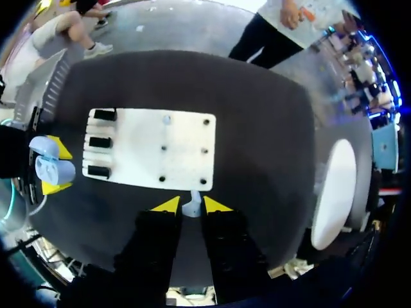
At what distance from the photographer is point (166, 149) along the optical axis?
0.26 metres

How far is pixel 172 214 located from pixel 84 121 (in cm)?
32.2

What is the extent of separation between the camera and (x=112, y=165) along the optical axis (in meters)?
0.25

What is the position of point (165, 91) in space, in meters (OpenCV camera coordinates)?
(-0.071, -0.130, 0.276)

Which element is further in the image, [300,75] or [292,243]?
[300,75]

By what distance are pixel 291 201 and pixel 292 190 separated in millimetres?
32

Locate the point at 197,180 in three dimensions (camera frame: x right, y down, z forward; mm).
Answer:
(0, 59, 263)

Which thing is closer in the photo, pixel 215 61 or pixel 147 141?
pixel 147 141

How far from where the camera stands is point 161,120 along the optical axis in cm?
26.5

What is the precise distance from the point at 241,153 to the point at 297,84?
34.0cm

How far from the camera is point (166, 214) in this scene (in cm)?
9.4

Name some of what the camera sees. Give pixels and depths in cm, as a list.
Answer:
- small white earbud [190,208]: 12.6 cm

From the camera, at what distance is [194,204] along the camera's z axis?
0.13 metres

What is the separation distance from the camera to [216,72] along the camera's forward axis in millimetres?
296

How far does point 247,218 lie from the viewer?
277 mm

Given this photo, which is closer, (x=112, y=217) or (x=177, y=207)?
(x=177, y=207)

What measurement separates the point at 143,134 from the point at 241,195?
24.5 centimetres

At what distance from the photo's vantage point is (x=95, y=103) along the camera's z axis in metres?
0.25
